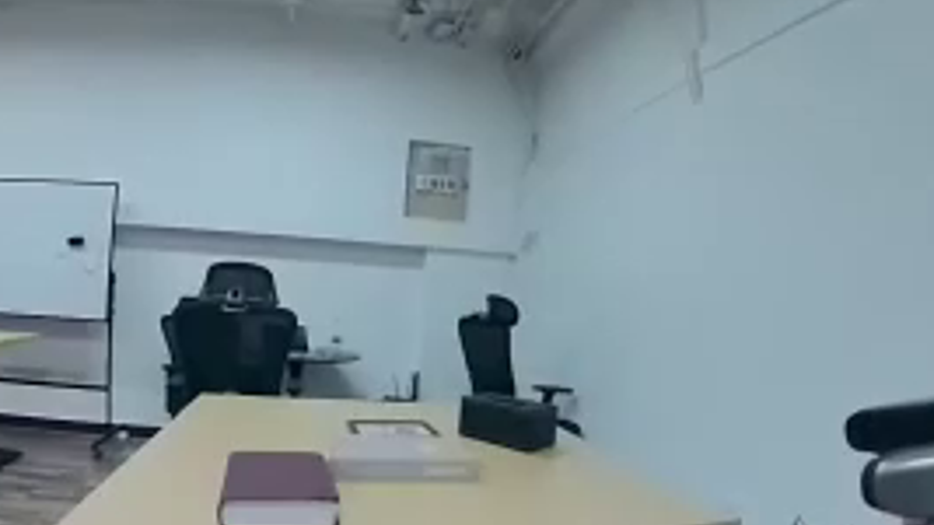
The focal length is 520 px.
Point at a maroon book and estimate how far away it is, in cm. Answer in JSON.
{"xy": [278, 495], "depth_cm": 65.8}
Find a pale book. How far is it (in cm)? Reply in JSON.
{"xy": [397, 453], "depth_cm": 92.3}
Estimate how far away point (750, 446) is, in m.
1.70
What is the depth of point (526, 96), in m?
3.70
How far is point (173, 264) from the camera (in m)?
3.33
